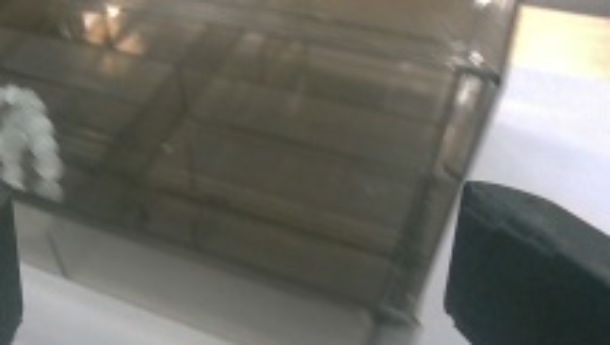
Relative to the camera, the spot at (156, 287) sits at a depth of 12.6 centimeters.
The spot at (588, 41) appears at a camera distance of 40.3 centimeters.
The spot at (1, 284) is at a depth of 8.3 centimeters.
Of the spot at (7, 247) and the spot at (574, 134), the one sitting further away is the spot at (574, 134).
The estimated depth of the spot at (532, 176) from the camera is 28.4 centimeters.
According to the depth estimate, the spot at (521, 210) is 9.5 centimeters from the camera.
